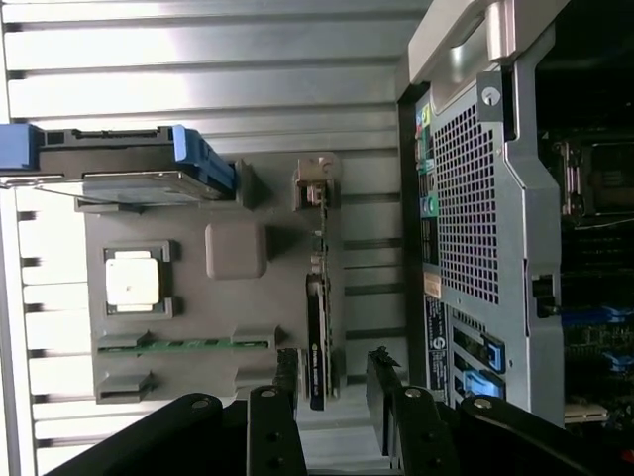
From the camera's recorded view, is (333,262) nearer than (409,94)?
No

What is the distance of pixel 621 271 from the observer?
0.32m

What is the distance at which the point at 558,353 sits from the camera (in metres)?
0.18

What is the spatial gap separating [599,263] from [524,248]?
0.692 ft

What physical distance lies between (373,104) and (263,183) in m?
0.12

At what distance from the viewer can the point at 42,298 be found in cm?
33.7

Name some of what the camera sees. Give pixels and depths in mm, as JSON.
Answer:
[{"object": "card", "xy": [317, 332], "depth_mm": 262}]

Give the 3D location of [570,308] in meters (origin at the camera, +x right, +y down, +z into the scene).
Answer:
(0.216, 0.056, 0.328)

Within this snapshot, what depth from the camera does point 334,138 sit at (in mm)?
340

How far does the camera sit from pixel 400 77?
1.031 feet

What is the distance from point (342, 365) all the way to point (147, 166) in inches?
9.33

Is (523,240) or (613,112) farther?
(613,112)

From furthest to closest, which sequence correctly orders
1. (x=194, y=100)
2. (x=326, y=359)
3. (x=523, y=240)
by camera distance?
1. (x=194, y=100)
2. (x=326, y=359)
3. (x=523, y=240)

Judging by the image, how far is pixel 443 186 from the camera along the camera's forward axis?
0.28 meters

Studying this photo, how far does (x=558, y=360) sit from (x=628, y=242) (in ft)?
0.73

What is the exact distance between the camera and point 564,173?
0.33 m

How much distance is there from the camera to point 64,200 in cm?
33.6

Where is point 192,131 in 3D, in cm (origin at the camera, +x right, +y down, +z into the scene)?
(-5.7, -5.1, 17.9)
